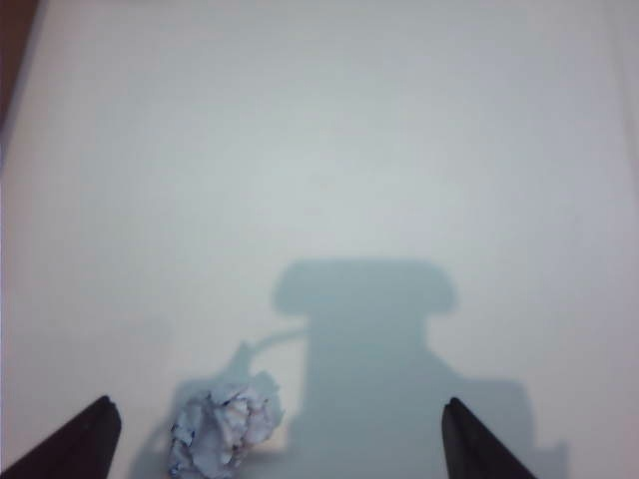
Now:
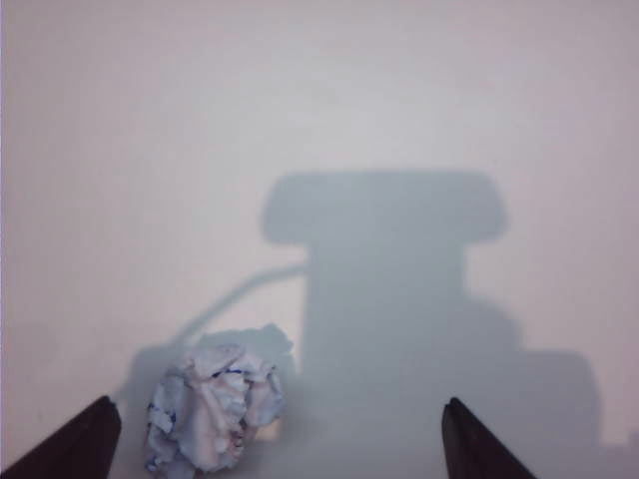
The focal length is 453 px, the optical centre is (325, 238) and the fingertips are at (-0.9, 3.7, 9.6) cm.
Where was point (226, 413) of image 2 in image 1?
[233, 430]
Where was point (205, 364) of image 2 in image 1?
[218, 395]
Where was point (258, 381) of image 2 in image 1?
[256, 408]
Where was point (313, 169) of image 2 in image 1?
[310, 259]
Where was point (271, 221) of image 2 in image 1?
[281, 298]
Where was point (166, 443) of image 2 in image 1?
[185, 454]
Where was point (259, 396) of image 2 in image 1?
[255, 421]
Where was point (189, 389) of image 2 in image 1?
[204, 414]
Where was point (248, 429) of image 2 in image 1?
[245, 446]
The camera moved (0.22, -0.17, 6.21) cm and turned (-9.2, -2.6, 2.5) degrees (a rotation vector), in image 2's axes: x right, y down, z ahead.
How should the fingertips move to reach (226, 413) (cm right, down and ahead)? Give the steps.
Same point in image 1: (233, 430)
Lens distortion: small
Corrected for the turn = (233, 430) rotated by (9.2, 2.6, -2.5) degrees = (265, 351)
Disparity in y = 351 - 413 = -62 px
Pixels from centre = 351 - 238 = 113 px
Depth = (focal length * move down - pixels from centre * move ahead) / disparity = (453 * (-0.17) - 113 * 6.21) / (-62) = (-77.01 - 701.73) / (-62) = -778.74 / (-62) = 12.6 cm
Right of the camera = (x - centre x) * depth / focal length = (226 - 325) * 12.6 / 453 = -2.8 cm
Down from the camera = (y - centre y) * depth / focal length = (413 - 238) * 12.6 / 453 = 4.9 cm
From the fingertips = (right, down, depth) - fingertips = (-2.8, 4.9, 12.6) - (-0.9, 3.7, 9.6) = (-1.9, 1.2, 3.0) cm
Between the fingers? no
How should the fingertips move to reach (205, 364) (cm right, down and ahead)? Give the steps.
Same point in image 1: (218, 395)
Lens distortion: small
Corrected for the turn = (218, 395) rotated by (9.2, 2.6, -2.5) degrees = (248, 320)
Disparity in y = 320 - 364 = -44 px
Pixels from centre = 320 - 238 = 82 px
Depth = (focal length * move down - pixels from centre * move ahead) / disparity = (453 * (-0.17) - 82 * 6.21) / (-44) = (-77.01 - 509.22) / (-44) = -586.23 / (-44) = 13.3 cm
Right of the camera = (x - centre x) * depth / focal length = (205 - 325) * 13.3 / 453 = -3.5 cm
Down from the camera = (y - centre y) * depth / focal length = (364 - 238) * 13.3 / 453 = 3.7 cm
From the fingertips = (right, down, depth) - fingertips = (-3.5, 3.7, 13.3) - (-0.9, 3.7, 9.6) = (-2.6, 0.0, 3.7) cm
Between the fingers? no
